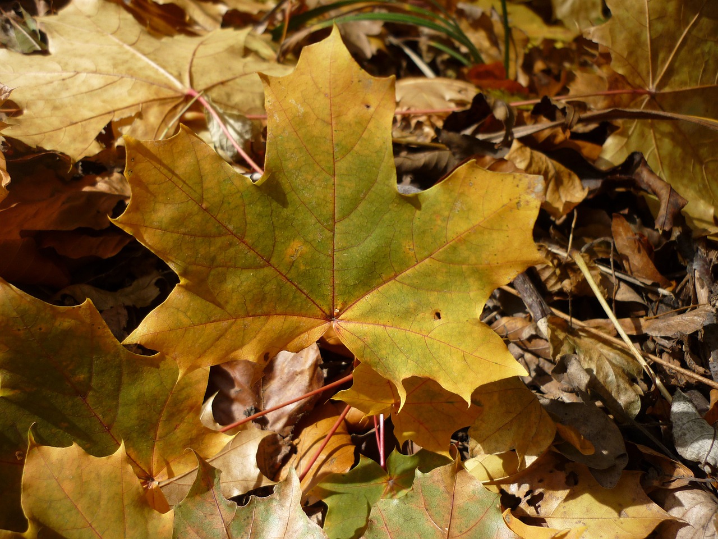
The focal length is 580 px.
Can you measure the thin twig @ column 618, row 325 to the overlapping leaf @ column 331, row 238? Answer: about 12 centimeters
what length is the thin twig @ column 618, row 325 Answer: about 7 centimeters
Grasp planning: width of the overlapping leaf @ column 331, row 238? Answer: about 13 centimeters
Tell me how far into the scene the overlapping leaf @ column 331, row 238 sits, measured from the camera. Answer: about 19 centimeters
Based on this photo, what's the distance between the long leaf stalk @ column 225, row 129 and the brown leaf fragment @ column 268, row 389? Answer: about 11 centimeters
